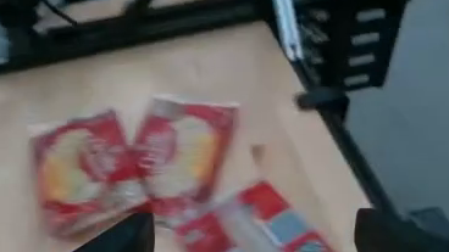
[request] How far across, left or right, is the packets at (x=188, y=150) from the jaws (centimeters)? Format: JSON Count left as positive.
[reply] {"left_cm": 4.2}
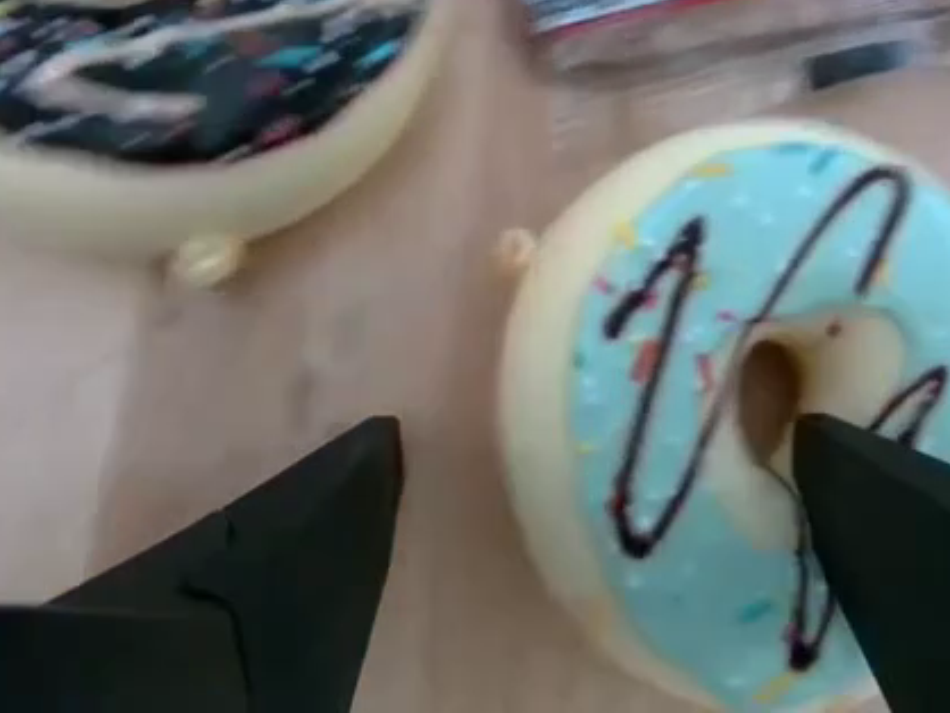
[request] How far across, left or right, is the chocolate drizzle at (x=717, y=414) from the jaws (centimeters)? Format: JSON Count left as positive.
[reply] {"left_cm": -1.4}
